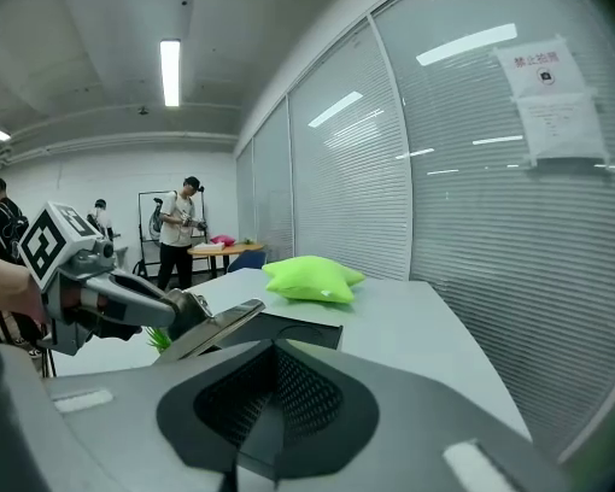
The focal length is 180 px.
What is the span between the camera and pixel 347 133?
3.485 ft

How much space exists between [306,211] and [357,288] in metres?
0.930

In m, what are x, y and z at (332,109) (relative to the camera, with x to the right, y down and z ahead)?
(0.198, -0.955, 1.128)

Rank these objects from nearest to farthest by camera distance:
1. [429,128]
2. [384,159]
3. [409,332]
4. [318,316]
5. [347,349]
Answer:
[347,349] < [409,332] < [318,316] < [429,128] < [384,159]

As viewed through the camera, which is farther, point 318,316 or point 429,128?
point 429,128

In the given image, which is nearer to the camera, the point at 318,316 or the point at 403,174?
the point at 318,316

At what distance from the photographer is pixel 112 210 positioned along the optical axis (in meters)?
2.140

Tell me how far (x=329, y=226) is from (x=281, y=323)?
102.5cm

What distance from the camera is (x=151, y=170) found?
248.2 centimetres

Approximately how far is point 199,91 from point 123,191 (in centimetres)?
220.5

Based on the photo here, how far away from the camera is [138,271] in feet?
8.032

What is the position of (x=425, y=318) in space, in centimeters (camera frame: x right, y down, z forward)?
(33.8, 20.0, 46.1)

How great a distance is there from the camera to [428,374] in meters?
0.264

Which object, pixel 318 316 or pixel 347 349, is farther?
pixel 318 316

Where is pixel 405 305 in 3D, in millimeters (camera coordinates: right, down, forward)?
(324, 189, 555)

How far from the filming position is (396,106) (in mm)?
773

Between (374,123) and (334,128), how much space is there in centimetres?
33.0

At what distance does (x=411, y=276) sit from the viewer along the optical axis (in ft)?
2.785

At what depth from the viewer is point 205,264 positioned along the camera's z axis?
3.257 meters

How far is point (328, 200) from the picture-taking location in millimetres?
1287

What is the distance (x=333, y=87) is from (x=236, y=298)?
146.7 cm

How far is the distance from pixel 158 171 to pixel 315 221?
319.6cm

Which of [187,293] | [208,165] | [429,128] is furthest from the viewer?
[208,165]
